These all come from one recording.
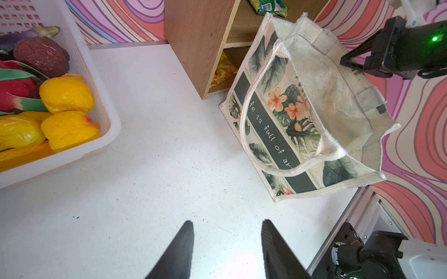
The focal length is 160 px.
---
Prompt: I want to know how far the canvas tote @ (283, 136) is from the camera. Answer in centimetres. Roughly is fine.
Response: roughly 30 cm

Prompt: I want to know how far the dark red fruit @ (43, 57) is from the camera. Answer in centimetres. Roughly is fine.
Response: roughly 31 cm

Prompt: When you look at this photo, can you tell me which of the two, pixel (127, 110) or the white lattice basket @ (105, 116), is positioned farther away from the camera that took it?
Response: pixel (127, 110)

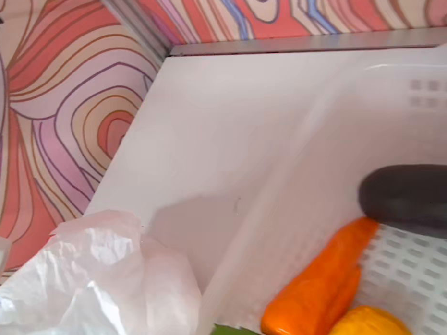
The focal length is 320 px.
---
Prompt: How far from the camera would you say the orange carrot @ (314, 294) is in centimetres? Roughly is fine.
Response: roughly 26 cm

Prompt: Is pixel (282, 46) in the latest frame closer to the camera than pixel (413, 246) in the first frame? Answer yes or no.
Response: no

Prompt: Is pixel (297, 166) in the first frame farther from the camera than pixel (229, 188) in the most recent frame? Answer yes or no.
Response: no

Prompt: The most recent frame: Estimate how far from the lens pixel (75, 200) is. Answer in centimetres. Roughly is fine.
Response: roughly 63 cm

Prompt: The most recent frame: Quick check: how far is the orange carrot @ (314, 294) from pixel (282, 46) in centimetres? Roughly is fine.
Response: roughly 36 cm

